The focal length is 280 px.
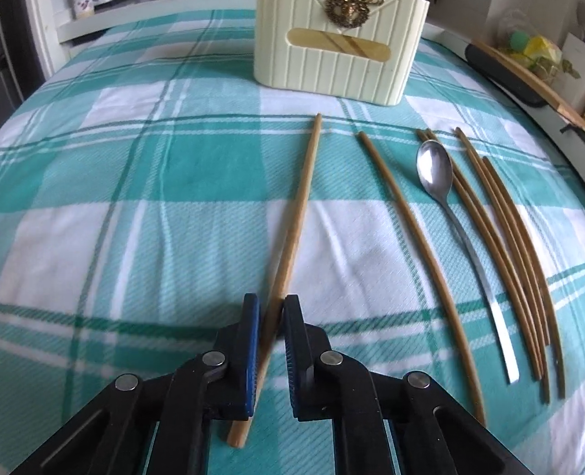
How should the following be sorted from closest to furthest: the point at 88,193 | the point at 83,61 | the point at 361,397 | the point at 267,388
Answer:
the point at 361,397 < the point at 267,388 < the point at 88,193 < the point at 83,61

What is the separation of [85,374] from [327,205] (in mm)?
161

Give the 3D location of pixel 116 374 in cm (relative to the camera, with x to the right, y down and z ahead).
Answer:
(-7.6, 6.2, 9.7)

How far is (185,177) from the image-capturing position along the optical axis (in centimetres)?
17.0

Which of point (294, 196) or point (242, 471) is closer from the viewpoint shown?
point (242, 471)

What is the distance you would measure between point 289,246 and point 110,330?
0.327 feet

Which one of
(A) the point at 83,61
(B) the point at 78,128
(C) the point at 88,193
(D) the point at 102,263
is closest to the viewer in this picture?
(D) the point at 102,263

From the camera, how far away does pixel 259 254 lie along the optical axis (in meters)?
0.144

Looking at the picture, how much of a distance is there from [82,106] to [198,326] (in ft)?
0.906

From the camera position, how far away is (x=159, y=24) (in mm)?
427

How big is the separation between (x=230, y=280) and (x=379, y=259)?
0.261 feet

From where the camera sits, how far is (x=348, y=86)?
0.812 ft

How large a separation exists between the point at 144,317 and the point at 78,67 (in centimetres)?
45.7

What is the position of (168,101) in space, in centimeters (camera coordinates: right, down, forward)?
(-11.4, -12.8, 22.6)

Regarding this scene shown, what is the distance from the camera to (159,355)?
10.7 centimetres

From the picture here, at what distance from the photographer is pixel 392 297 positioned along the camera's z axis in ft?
0.451

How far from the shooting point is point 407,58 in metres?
0.217

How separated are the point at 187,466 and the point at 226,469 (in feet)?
0.205

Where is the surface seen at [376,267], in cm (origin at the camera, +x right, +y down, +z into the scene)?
(4.5, 1.6, 14.7)

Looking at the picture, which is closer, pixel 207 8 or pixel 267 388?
pixel 267 388

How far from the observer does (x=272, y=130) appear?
0.210 metres

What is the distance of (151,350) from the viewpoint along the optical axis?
0.352 ft
